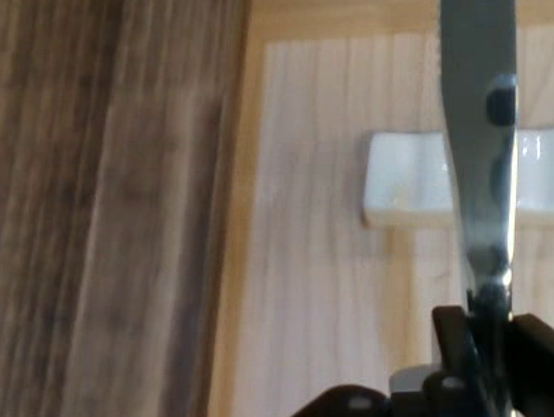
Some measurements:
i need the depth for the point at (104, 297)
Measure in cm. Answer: ~32.0 cm
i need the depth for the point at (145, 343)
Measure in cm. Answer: ~31.0 cm
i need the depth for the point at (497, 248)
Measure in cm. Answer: ~16.8 cm
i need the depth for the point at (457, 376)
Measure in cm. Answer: ~13.7 cm
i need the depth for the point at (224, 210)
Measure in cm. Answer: ~32.8 cm
